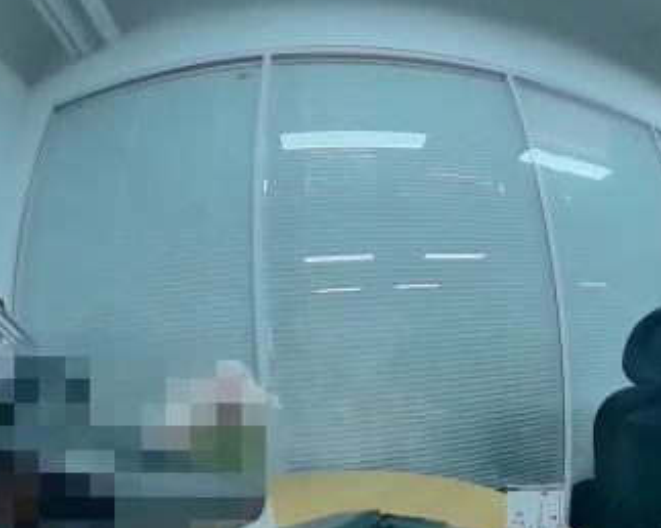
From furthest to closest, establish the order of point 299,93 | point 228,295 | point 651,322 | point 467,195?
1. point 299,93
2. point 467,195
3. point 228,295
4. point 651,322

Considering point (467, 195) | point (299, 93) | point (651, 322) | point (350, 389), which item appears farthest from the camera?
point (299, 93)

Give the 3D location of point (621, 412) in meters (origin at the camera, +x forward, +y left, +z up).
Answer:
(0.377, -0.542, -0.242)

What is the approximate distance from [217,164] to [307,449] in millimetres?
1114

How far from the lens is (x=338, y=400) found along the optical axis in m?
0.948

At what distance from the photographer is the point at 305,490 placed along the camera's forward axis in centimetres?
73.0

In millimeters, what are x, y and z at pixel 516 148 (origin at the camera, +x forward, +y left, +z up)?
(1290, -817, 573)

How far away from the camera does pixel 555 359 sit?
3.216 feet

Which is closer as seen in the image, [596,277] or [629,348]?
[629,348]

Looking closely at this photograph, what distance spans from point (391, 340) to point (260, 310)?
0.459 m

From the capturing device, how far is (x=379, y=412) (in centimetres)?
93.0

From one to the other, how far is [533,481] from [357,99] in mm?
1752

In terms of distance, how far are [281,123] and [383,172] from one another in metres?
0.468

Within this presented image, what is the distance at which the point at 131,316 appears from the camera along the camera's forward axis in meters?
1.047

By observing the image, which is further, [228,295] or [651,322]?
[228,295]

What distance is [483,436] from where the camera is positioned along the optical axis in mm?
891

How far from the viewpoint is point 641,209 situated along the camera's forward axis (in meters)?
1.251

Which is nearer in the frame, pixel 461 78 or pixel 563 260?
pixel 563 260

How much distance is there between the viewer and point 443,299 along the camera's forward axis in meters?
1.054

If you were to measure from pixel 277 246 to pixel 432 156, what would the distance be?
0.719 meters

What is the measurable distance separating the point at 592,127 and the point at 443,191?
1.147 m

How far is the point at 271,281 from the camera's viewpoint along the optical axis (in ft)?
3.547

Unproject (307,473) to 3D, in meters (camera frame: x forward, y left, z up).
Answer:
(0.864, 0.095, -0.680)
